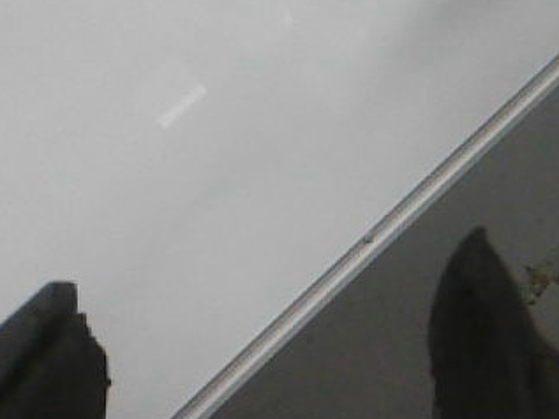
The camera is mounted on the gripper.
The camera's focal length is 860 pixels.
| the surface at x=136, y=240 ↔ the surface at x=327, y=247 distance | 11 centimetres |
| depth to the surface at x=136, y=30 | 32 centimetres |
| spatial distance the surface at x=133, y=356 to the surface at x=92, y=249 | 6 centimetres |
| d(the surface at x=362, y=55, the surface at x=466, y=365) | 29 centimetres |
| distance camera to the surface at x=362, y=55 | 39 centimetres |
| camera proximity the surface at x=133, y=356 vs the surface at x=466, y=365 | The surface at x=466, y=365 |
